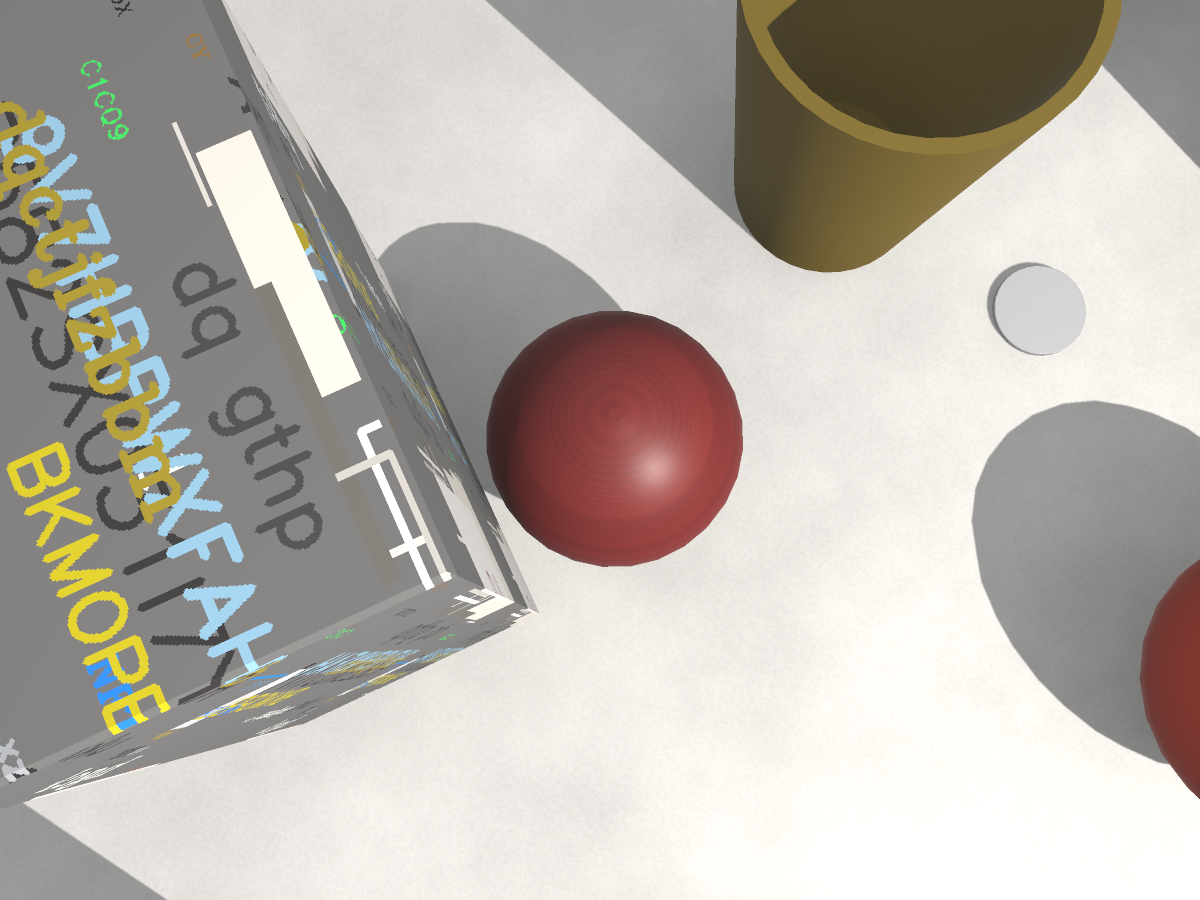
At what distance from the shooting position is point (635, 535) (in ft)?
0.808

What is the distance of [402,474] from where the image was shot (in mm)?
124

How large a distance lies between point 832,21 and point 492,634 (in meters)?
0.161

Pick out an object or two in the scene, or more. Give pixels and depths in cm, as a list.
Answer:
- coin (1039,310): 29.8 cm

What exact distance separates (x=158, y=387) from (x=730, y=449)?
146 mm

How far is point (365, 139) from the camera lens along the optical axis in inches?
12.09

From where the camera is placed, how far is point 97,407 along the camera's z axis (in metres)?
0.125

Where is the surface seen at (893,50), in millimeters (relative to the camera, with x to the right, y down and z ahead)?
(68, -93, 279)

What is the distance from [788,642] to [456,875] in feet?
0.312

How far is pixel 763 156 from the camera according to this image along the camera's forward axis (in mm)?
246

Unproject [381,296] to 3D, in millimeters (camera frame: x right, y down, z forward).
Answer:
(-42, -29, 229)

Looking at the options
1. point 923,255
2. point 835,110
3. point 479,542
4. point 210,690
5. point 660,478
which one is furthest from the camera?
point 923,255

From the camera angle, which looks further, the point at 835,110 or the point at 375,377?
the point at 835,110

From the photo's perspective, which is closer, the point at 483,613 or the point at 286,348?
the point at 286,348

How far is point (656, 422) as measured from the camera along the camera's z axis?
239 mm

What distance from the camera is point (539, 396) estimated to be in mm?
244

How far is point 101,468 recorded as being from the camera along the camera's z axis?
0.124 metres

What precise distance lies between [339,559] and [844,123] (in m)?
0.126
